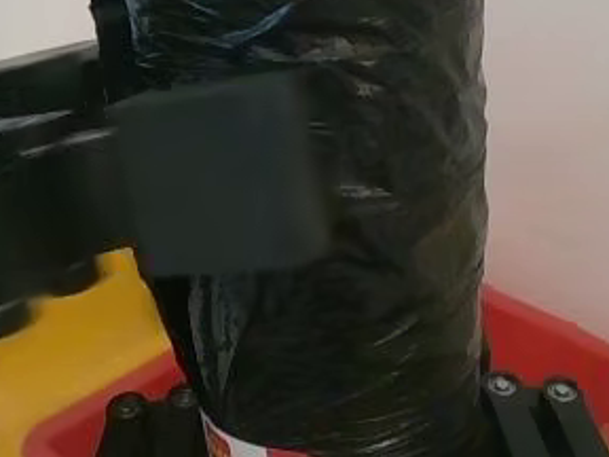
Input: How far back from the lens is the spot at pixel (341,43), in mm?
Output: 94 mm.
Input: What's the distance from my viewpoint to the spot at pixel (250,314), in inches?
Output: 4.5 in.
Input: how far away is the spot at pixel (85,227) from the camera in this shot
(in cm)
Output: 9.9 cm.
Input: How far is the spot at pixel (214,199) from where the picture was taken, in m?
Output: 0.091 m.
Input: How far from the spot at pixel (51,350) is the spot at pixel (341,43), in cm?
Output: 42.7 cm.
